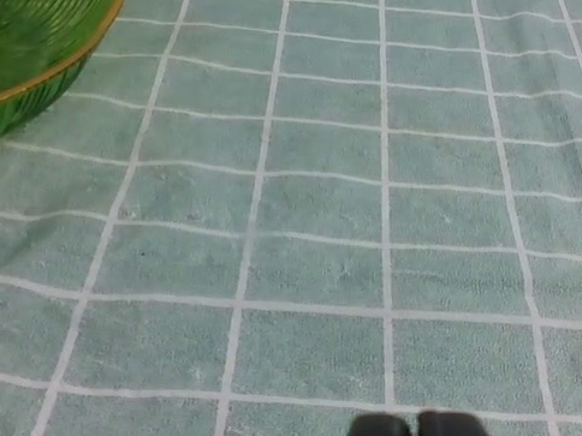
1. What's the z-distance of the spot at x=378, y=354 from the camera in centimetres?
The spot at x=378, y=354 sits about 33.5 cm away.
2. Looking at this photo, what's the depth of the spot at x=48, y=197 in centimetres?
I'd estimate 39.2 cm.
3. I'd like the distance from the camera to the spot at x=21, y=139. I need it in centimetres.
It's roughly 42.1 cm from the lens.
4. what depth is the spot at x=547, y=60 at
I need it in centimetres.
50.4 cm.
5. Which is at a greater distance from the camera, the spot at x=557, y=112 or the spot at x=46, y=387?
The spot at x=557, y=112, it's more distant.
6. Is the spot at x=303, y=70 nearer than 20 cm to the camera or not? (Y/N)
N
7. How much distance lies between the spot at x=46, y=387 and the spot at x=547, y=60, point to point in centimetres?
I get 29.3 cm.
